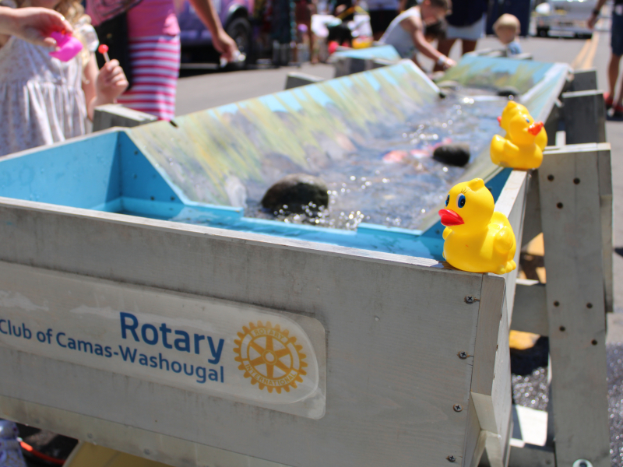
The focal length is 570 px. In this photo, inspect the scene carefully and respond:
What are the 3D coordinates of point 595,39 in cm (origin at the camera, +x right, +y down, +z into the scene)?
(1066, -729, 2130)

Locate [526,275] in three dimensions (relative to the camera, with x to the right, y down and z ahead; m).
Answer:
(1.35, 0.27, 3.56)

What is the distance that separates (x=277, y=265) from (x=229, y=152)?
173 centimetres

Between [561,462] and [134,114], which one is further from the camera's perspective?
[134,114]

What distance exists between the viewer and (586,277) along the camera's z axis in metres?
1.87

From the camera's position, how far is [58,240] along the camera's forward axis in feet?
4.71

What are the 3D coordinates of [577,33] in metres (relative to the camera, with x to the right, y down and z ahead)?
(10.01, -7.55, 21.37)

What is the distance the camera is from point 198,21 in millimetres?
9863

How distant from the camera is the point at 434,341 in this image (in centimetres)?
117

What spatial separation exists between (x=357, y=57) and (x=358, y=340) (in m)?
5.04

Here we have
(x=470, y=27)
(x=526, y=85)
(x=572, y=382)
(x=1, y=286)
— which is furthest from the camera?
(x=470, y=27)

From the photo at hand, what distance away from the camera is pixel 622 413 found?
97.8 inches

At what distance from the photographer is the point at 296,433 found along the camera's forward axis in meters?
1.35

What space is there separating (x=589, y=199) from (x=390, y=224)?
859 millimetres

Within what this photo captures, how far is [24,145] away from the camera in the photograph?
7.80 feet

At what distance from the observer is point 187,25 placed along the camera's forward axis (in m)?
9.83

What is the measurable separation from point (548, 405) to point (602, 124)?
7.10 feet

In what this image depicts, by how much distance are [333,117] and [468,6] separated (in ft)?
18.2

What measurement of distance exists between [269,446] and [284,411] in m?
0.13

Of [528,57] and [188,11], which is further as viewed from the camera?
[188,11]

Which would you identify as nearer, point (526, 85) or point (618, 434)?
point (618, 434)

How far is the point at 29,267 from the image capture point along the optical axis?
1.47m

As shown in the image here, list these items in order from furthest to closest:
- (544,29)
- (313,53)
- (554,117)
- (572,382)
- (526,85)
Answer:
(544,29) → (313,53) → (526,85) → (554,117) → (572,382)
